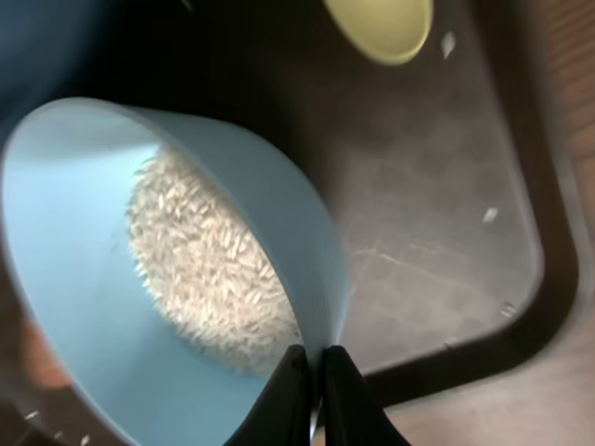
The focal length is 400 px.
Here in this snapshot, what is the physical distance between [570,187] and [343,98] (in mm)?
95

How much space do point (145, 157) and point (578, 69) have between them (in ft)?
0.513

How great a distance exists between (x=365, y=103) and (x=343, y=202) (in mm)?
39

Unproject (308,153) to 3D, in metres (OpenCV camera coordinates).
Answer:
(0.004, -0.027, 0.156)

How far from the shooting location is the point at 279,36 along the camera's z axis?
14.3 cm

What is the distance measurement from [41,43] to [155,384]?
0.131 metres

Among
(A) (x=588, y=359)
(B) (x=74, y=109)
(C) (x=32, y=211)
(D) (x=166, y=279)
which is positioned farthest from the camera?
(A) (x=588, y=359)

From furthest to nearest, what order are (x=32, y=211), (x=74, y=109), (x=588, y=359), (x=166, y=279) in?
(x=588, y=359)
(x=166, y=279)
(x=32, y=211)
(x=74, y=109)

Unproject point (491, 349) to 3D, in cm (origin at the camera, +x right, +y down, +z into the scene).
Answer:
(8.5, 5.6, 17.3)

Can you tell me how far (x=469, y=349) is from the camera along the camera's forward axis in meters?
0.177

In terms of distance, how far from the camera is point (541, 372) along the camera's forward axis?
18.2 cm

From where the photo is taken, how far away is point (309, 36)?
14.2 cm

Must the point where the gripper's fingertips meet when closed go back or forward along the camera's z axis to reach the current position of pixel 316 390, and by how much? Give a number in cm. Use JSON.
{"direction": "back", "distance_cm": 2.4}

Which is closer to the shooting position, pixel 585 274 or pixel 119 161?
pixel 119 161

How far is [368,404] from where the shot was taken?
66 mm

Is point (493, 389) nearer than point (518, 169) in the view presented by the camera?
No

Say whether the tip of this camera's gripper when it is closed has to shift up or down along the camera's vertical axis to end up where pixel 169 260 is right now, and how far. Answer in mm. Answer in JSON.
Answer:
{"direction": "up", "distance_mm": 20}

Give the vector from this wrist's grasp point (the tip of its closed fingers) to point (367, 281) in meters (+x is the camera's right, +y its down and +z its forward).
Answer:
(0.028, -0.009, 0.078)

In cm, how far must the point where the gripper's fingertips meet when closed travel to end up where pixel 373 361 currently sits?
10.2

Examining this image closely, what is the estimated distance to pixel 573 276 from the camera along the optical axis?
0.508 ft

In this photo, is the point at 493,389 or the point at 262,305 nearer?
the point at 262,305

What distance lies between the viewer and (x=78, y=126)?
0.119m

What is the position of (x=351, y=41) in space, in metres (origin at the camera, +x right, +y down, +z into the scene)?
(0.019, -0.064, 0.141)

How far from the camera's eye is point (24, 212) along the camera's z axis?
5.19 inches

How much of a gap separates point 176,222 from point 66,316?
0.050m

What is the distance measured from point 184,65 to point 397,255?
0.366 feet

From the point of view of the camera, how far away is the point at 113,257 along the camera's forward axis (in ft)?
0.501
